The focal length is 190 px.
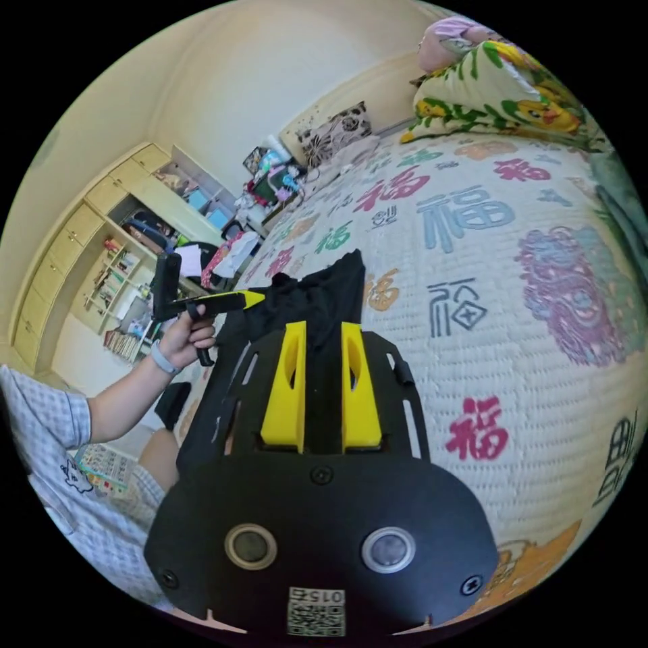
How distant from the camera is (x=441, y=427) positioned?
125 millimetres

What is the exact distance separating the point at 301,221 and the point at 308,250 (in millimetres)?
395

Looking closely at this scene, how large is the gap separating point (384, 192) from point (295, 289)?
345 mm

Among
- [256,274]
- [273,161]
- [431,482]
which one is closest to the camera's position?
[431,482]

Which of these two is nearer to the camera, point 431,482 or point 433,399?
point 431,482

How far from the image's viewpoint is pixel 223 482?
1.57 inches

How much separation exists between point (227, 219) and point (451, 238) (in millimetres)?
3290

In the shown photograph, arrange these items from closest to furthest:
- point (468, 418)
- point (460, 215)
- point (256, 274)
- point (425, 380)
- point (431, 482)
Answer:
1. point (431, 482)
2. point (468, 418)
3. point (425, 380)
4. point (460, 215)
5. point (256, 274)

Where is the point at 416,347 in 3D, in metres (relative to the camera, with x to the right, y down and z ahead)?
(0.088, 0.016, 0.175)

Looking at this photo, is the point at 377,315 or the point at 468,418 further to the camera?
the point at 377,315

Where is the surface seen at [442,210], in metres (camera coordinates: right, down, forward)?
(0.190, -0.198, 0.243)

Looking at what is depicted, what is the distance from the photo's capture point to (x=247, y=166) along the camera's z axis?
1.733m

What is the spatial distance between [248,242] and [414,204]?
1.521 m

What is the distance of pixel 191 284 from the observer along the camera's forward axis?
2.078 meters

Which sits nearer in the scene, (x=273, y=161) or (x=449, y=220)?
(x=449, y=220)

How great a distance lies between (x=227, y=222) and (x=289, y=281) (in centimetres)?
297.5

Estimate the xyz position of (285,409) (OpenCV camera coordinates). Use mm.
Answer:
(-16, 30, 69)

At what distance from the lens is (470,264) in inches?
6.80

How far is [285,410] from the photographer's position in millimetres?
68

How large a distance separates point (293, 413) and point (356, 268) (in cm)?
25.6

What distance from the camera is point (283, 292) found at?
0.404 m

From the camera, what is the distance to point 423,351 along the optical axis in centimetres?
16.9

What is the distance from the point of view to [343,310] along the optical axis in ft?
0.850
